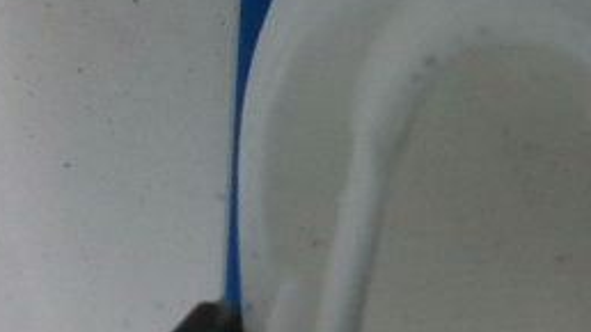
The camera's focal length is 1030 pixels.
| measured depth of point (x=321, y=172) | 0.154 m |
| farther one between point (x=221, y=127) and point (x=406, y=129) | point (x=221, y=127) |
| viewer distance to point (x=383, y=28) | 0.150 m |
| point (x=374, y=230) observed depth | 0.145 m |
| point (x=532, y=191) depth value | 0.142 m |
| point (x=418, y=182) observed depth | 0.144 m |
